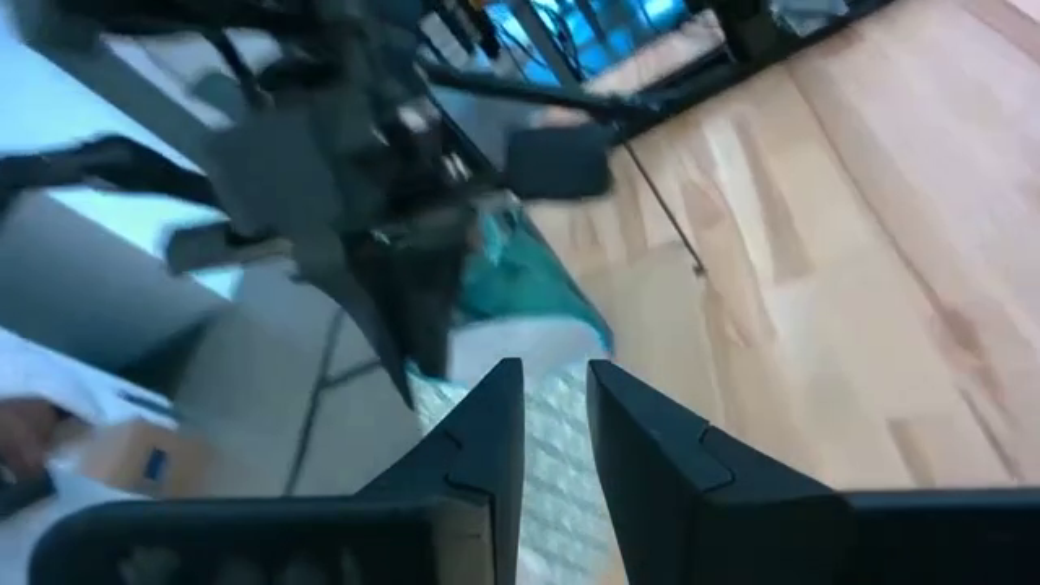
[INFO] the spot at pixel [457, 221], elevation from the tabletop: 28.8 centimeters
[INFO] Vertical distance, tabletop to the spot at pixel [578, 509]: 19.9 centimeters
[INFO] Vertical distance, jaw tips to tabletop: 30.6 centimeters
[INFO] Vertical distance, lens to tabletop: 38.9 centimeters
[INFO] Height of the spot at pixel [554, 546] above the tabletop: 20.0 centimeters
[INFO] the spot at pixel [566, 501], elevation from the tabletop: 20.7 centimeters
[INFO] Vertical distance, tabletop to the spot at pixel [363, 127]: 34.7 centimeters
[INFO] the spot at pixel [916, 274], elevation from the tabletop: 0.0 centimeters
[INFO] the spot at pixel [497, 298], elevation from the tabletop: 17.9 centimeters
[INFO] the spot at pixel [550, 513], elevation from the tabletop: 21.1 centimeters
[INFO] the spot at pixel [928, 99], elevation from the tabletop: 0.0 centimeters
